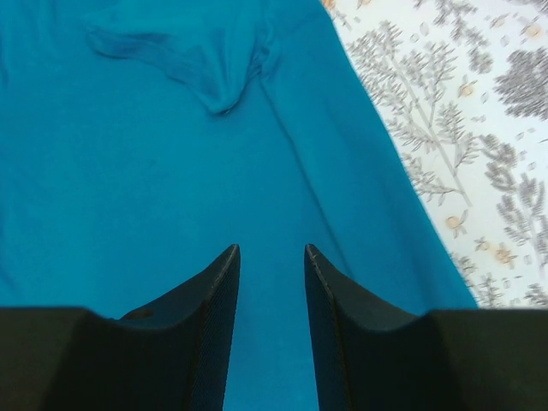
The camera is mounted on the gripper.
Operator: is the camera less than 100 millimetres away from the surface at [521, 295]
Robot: No.
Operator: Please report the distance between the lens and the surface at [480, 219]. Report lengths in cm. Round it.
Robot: 25 centimetres.
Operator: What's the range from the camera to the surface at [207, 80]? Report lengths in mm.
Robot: 288 millimetres.
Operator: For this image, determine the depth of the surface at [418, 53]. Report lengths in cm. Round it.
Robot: 28 centimetres.
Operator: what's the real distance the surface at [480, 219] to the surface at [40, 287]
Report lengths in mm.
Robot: 362 millimetres.
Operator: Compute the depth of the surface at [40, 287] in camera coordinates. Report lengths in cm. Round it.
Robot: 29 centimetres.
